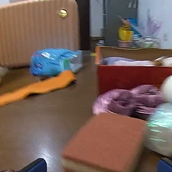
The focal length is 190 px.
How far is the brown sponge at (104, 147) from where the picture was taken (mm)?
About 186 millimeters.
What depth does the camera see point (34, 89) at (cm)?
About 43.1 centimeters.
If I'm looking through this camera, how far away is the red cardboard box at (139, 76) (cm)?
About 34.4 centimeters.
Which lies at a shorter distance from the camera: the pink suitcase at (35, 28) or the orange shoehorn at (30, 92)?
The orange shoehorn.
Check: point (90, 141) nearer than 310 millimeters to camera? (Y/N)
Y.
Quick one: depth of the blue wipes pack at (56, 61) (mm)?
About 526 millimeters.
